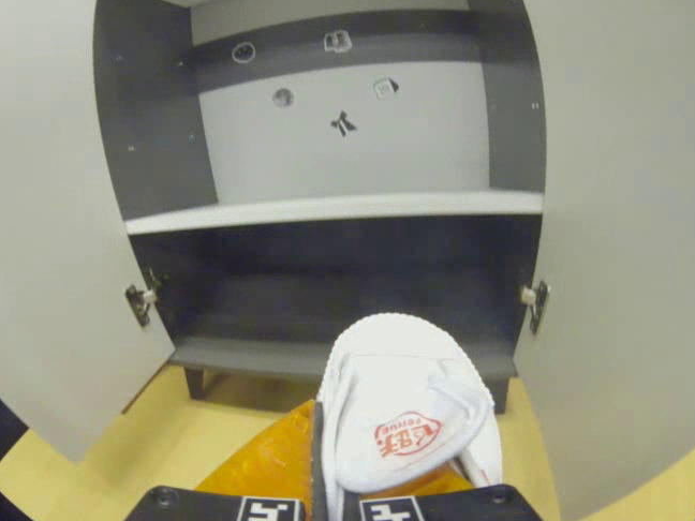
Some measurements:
<question>is the spot at (587,198) closer than 41 cm to the camera
[1] No [2] Yes</question>
<answer>[2]</answer>
<question>Pick the farther one: the spot at (537,94) or the spot at (533,44).
[1] the spot at (537,94) [2] the spot at (533,44)</question>
<answer>[1]</answer>
<question>Which would the camera see as farther away: the spot at (98,272) or the spot at (340,110)?
[1] the spot at (340,110) [2] the spot at (98,272)</question>
<answer>[1]</answer>
<question>What depth does the camera see the spot at (174,154) at?
[1] 5.7 cm [2] 46.6 cm [3] 23.1 cm [4] 11.4 cm</question>
<answer>[2]</answer>
<question>What distance separates the spot at (65,101) from the camera?
[1] 13.3 cm [2] 7.5 cm [3] 23.6 cm</question>
<answer>[3]</answer>
<question>Could you tell me how far apart the spot at (65,101) and the spot at (587,198) really are?
[1] 50.5 cm [2] 84.3 cm [3] 30.2 cm</question>
<answer>[1]</answer>
